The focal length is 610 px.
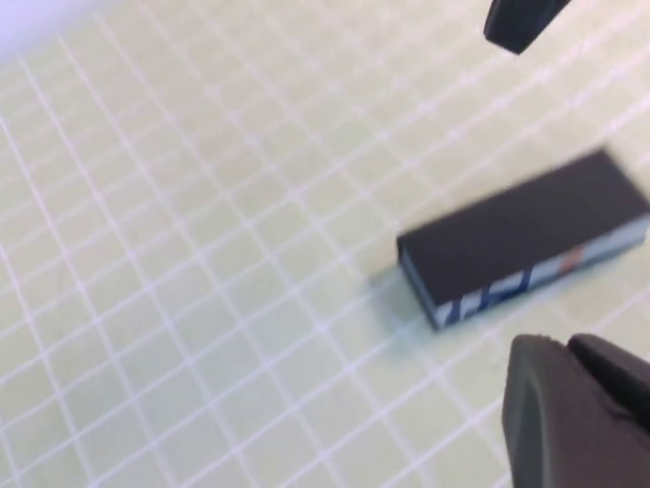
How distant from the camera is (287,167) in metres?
0.553

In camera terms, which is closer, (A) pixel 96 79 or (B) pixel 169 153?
(B) pixel 169 153

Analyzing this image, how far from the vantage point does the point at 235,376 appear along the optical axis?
0.460m

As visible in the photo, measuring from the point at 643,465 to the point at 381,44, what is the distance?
58.7 cm

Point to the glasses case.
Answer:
(523, 239)

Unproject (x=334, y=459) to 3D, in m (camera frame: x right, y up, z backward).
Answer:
(0.009, -0.139, -0.416)

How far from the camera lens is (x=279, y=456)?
424mm

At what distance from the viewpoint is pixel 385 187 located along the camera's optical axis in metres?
0.522

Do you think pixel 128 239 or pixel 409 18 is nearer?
pixel 128 239

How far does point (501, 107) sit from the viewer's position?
540mm

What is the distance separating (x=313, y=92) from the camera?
593 millimetres

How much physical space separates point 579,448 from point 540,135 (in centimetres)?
48.8

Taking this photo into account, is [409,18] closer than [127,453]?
No

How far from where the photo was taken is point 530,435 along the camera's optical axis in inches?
3.86

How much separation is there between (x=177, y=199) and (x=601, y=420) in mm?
512

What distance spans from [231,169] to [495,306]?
0.266 metres

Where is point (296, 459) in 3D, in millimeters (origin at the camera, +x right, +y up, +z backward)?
(-17, -141, -421)

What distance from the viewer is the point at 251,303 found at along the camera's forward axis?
0.490 meters
